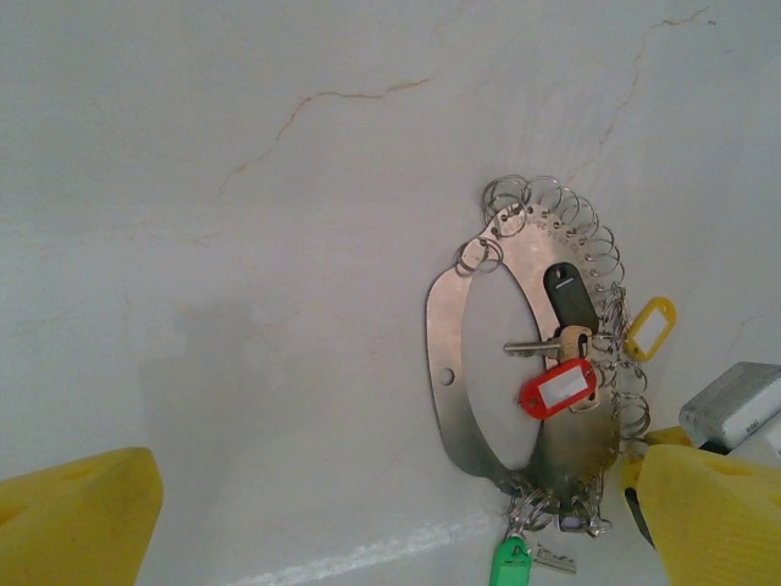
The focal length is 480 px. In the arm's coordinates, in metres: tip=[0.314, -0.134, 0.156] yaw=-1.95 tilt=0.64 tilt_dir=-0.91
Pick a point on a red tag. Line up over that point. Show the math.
Red tag: pixel (568, 383)
Going straight down, the gripper lands at: (293, 395)
Error right in the image ~ 0.149 m
Error up in the image ~ -0.001 m
Image right, in the arm's axes = (cos(yaw), sin(yaw)) = (cos(-1.95), sin(-1.95)) = (-0.370, -0.929)
Image up, in the arm's axes = (-sin(yaw), cos(yaw)) = (0.929, -0.370)
Move = error right * image right + error up * image up = 0.149 * (-0.370, -0.929) + (-0.001) * (0.929, -0.370) = (-0.056, -0.138) m
New position = tip + move = (0.314, -0.134) + (-0.056, -0.138) = (0.258, -0.272) m
Length of the move = sqrt((-0.056)**2 + (-0.138)**2) = 0.149 m
Lined up already (within 0.02 m)? 0.149 >= 0.02, so no
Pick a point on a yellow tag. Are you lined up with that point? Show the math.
Yellow tag: pixel (654, 322)
Going straight down, the gripper lands at: (293, 395)
Error right in the image ~ 0.222 m
Error up in the image ~ 0.032 m
Image right, in the arm's axes = (cos(yaw), sin(yaw)) = (cos(-1.95), sin(-1.95)) = (-0.370, -0.929)
Image up, in the arm's axes = (-sin(yaw), cos(yaw)) = (0.929, -0.370)
Move = error right * image right + error up * image up = 0.222 * (-0.370, -0.929) + 0.032 * (0.929, -0.370) = (-0.052, -0.218) m
New position = tip + move = (0.314, -0.134) + (-0.052, -0.218) = (0.262, -0.352) m
Length of the move = sqrt((-0.052)**2 + (-0.218)**2) = 0.224 m
Lined up (within 0.02 m)? 0.224 >= 0.02, so no
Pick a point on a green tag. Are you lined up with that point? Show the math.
Green tag: pixel (510, 568)
Going straight down, the gripper lands at: (293, 395)
Error right in the image ~ 0.114 m
Error up in the image ~ -0.096 m
Image right, in the arm's axes = (cos(yaw), sin(yaw)) = (cos(-1.95), sin(-1.95)) = (-0.370, -0.929)
Image up, in the arm's axes = (-sin(yaw), cos(yaw)) = (0.929, -0.370)
Move = error right * image right + error up * image up = 0.114 * (-0.370, -0.929) + (-0.096) * (0.929, -0.370) = (-0.131, -0.070) m
New position = tip + move = (0.314, -0.134) + (-0.131, -0.070) = (0.183, -0.204) m
Length of the move = sqrt((-0.131)**2 + (-0.070)**2) = 0.149 m
Lined up (within 0.02 m)? 0.149 >= 0.02, so no
